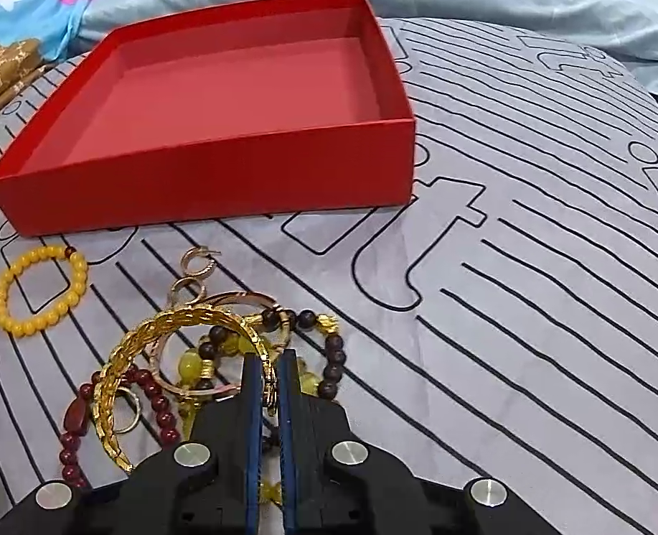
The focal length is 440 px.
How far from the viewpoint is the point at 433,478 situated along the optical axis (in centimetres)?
14.4

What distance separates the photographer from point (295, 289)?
0.661ft

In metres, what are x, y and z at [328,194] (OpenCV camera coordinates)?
(0.000, -0.036, 0.219)

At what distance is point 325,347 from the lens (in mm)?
176

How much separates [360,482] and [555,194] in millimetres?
211

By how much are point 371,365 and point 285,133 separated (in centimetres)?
10.5

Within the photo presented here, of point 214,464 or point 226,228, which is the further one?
point 226,228

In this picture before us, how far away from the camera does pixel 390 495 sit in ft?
0.23

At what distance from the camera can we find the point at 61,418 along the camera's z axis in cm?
16.4

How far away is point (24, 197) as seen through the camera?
206mm

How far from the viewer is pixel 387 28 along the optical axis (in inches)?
15.30

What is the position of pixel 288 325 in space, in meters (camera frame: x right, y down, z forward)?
(-0.017, 0.024, 0.184)

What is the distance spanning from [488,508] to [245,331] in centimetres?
10.3

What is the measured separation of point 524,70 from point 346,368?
0.30 m

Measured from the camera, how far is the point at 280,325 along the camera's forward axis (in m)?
0.18

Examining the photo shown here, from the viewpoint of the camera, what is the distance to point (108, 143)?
0.29 metres

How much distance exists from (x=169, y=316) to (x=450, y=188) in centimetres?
16.1

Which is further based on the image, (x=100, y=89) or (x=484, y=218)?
(x=100, y=89)

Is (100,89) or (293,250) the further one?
(100,89)

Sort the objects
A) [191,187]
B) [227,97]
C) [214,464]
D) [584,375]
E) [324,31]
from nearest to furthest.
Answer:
[214,464] → [584,375] → [191,187] → [227,97] → [324,31]

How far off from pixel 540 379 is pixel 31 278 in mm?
267

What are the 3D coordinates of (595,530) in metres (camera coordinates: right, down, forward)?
(0.102, 0.096, 0.121)

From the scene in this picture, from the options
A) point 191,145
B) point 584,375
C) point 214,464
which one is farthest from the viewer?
point 191,145
